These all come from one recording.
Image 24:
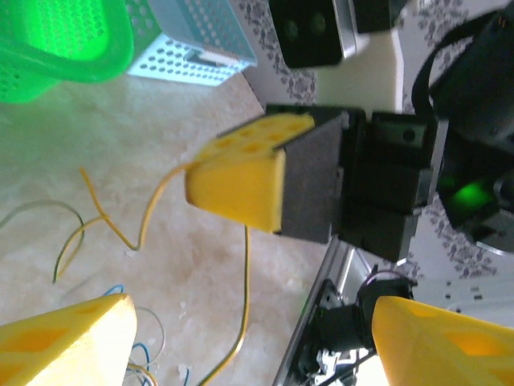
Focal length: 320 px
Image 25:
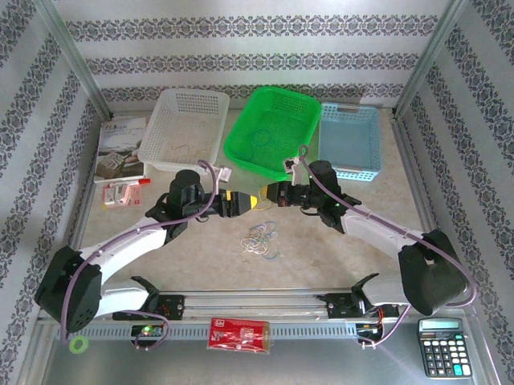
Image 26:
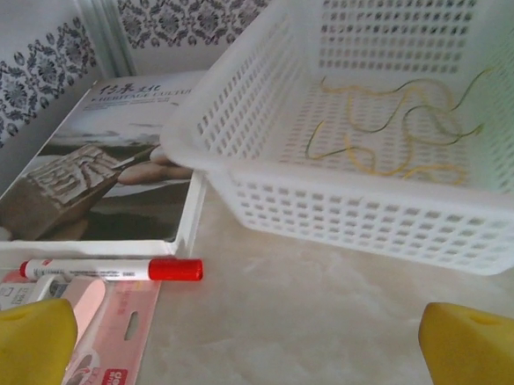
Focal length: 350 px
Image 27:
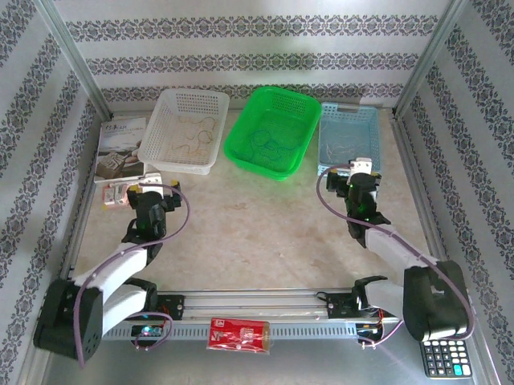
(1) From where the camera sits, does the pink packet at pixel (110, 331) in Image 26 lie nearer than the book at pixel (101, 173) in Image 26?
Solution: Yes.
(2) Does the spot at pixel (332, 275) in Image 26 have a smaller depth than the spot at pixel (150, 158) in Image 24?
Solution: Yes.
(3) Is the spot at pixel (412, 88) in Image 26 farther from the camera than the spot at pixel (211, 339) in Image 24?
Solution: Yes.
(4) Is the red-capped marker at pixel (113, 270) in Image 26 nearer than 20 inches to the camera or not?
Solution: Yes.
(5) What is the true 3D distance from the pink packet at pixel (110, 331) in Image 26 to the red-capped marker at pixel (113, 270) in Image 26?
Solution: 1.7 inches.
